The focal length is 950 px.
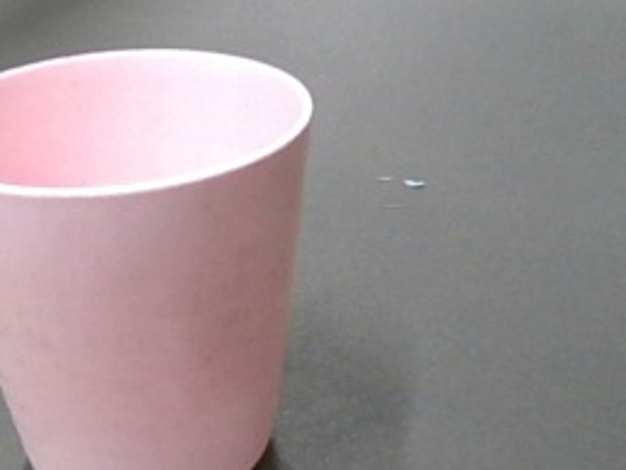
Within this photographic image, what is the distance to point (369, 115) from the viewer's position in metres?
0.40

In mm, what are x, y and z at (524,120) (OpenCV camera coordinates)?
(86, -47, 396)

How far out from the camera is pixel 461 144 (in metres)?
0.38

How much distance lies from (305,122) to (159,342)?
0.05m

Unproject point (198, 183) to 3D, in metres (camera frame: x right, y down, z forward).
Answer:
(-0.019, -0.008, 0.155)

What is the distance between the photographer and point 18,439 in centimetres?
21.9

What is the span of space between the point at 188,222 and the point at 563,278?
0.16m

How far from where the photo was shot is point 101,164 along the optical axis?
0.705 feet

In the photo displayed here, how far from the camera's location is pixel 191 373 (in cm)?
17.7

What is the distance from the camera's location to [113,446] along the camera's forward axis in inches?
7.20

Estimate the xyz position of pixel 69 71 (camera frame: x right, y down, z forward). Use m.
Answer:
(-0.055, -0.037, 0.208)

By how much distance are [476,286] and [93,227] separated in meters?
0.15

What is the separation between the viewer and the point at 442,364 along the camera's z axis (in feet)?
0.81

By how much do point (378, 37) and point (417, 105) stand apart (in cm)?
10.2

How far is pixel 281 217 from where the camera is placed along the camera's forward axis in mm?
175

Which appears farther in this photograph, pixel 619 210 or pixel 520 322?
pixel 619 210

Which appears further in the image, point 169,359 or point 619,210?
point 619,210

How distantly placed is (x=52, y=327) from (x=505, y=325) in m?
0.14

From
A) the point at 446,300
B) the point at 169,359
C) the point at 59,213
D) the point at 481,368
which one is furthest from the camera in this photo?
the point at 446,300

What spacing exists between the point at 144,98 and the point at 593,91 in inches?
10.64

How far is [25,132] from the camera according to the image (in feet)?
0.66

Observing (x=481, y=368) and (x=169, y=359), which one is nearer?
(x=169, y=359)

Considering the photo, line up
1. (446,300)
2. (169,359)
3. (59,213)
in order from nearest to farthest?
(59,213)
(169,359)
(446,300)
